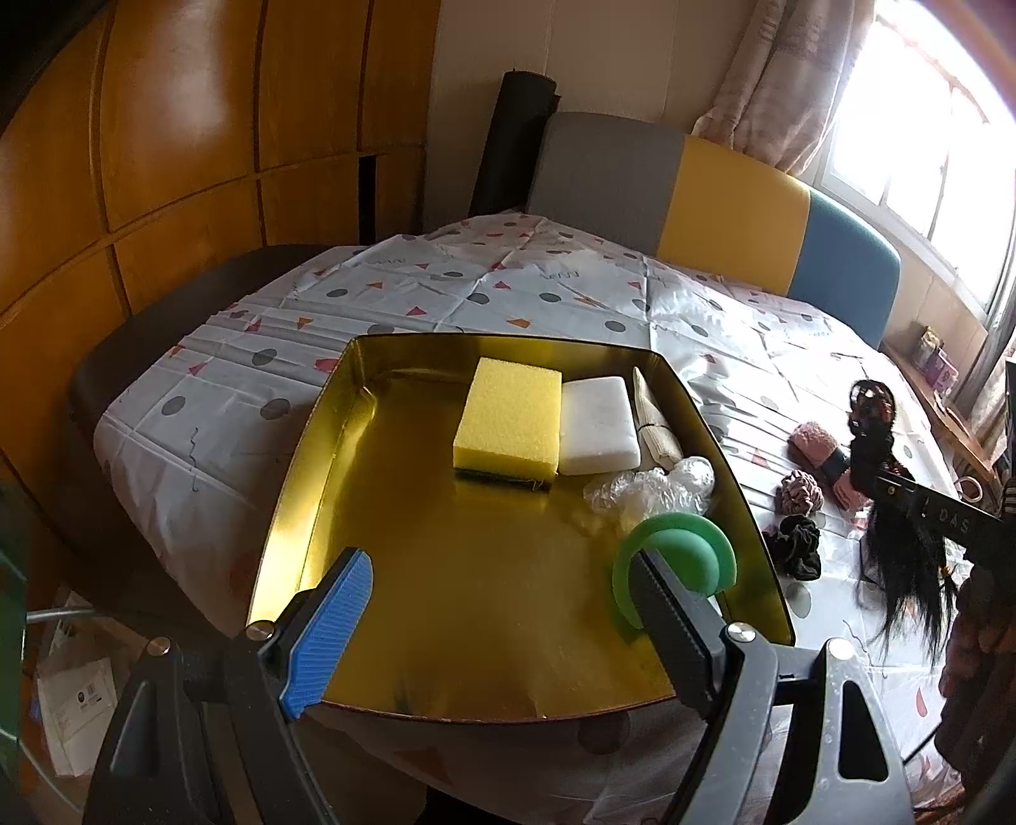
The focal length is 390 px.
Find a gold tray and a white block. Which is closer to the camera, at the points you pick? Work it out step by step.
Gold tray: at (305, 483), depth ≈ 22.0 cm
White block: at (597, 426), depth ≈ 27.3 cm
Compare the depths: 22.0 < 27.3
Answer: gold tray
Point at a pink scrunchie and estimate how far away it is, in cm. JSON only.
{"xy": [802, 494], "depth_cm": 25.6}
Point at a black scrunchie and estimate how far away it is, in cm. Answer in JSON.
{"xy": [794, 546], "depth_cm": 21.4}
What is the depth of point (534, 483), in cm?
27.2
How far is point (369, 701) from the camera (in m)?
0.16
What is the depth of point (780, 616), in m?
0.16
